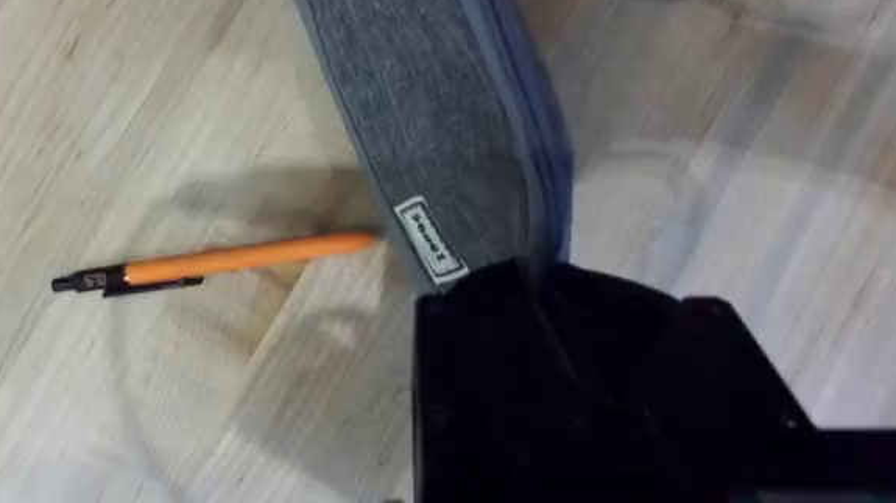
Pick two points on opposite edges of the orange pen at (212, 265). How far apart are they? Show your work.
Actual size ≈ 14.5 cm
Edge pixels: (53, 290), (372, 242)
Size in pixels = √((372 - 53)² + (290 - 242)²) = 323 px
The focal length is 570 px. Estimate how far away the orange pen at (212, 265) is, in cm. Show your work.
Depth = focal length · actual size / size in pixels = 570 · 14.5 / 323 = 25.6 cm
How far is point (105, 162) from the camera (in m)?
0.27
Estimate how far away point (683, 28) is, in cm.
28.9
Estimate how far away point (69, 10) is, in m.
0.27
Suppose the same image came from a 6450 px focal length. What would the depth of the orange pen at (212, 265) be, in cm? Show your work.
Depth = focal length · actual size / size in pixels = 6450 · 14.5 / 323 = 289.6 cm
